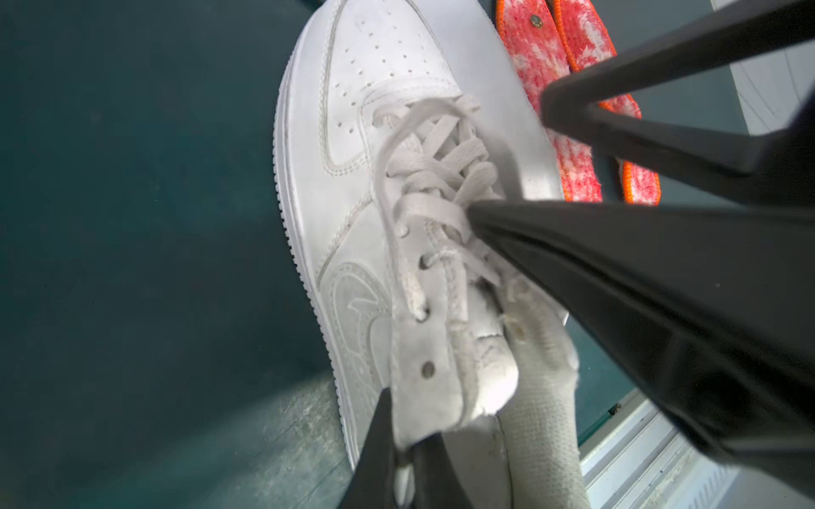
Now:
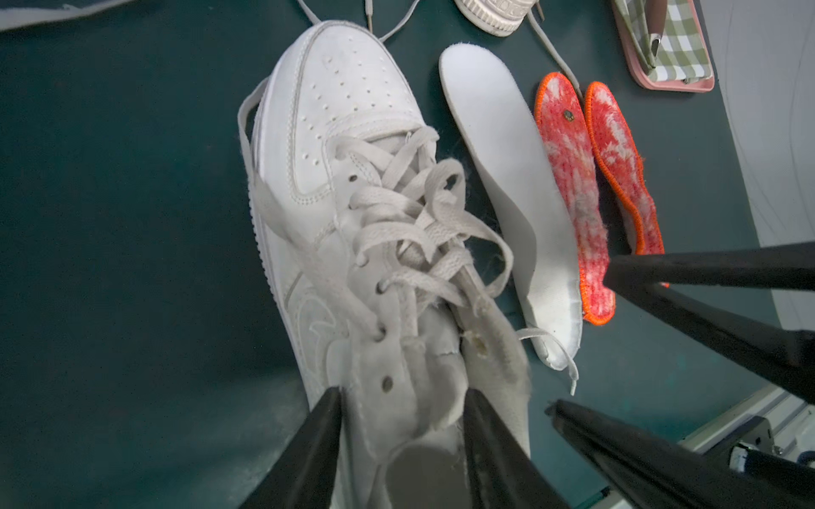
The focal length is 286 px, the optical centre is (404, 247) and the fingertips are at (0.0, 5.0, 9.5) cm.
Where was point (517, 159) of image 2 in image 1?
[485, 77]
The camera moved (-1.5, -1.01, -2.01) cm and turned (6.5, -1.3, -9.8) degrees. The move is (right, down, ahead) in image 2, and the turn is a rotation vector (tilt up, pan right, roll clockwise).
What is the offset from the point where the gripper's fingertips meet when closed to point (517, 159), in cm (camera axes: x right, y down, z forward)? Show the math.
Match in image 1: (485, 77)
Lens distortion: small, but non-square pixels can throw off triangulation
Depth by eye ≈ 22.2 cm
Right of the camera ≈ 8.8 cm
Down from the camera ≈ -6.4 cm
From the fingertips = (right, down, depth) - fingertips = (8.8, -6.4, 22.2) - (0.0, 5.0, 9.5) = (8.8, -11.4, 12.7) cm
Between the fingers? no
